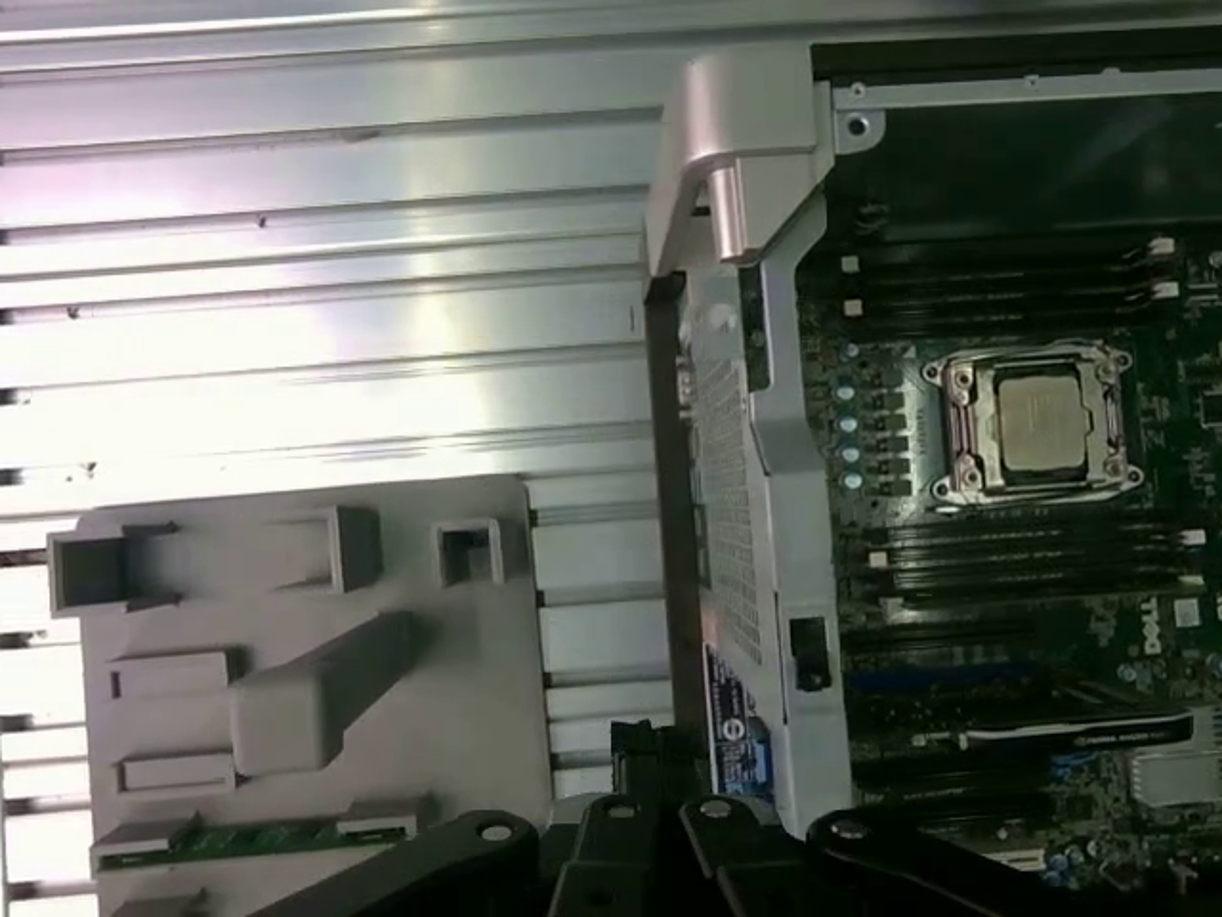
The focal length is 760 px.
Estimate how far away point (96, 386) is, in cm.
36.8
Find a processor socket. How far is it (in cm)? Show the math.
Location: (1033, 411)
Edges: (945, 432), (1122, 417)
Span in the image = √((1122 - 945)² + (432 - 417)²) = 178 px
Physical span ≈ 8.5 cm
Distance = focal length × physical span / span in the image = 760 × 8.5 / 178 = 36.3 cm
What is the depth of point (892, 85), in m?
0.21
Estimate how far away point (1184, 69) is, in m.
0.21
